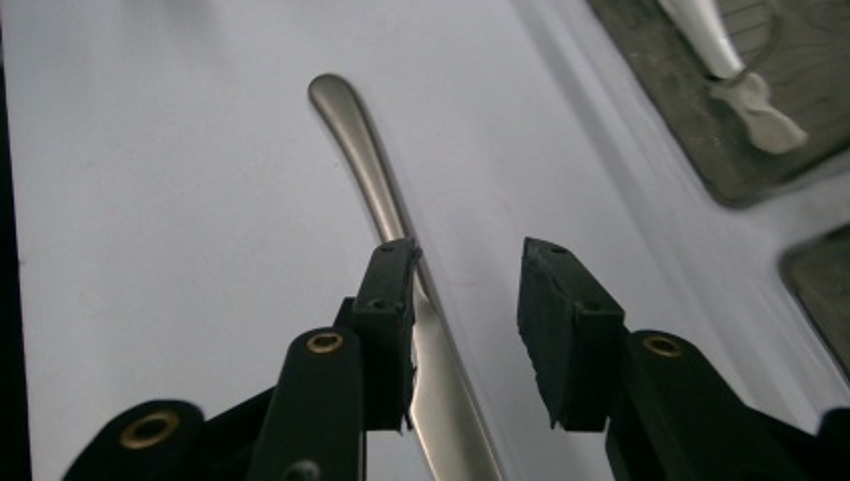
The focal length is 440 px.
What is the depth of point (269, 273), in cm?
16.4
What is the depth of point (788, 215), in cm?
16.0
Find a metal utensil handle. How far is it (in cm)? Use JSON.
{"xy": [335, 99], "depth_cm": 18.2}
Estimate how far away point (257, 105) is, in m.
0.19
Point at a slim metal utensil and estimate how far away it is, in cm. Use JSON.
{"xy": [444, 409], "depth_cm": 14.4}
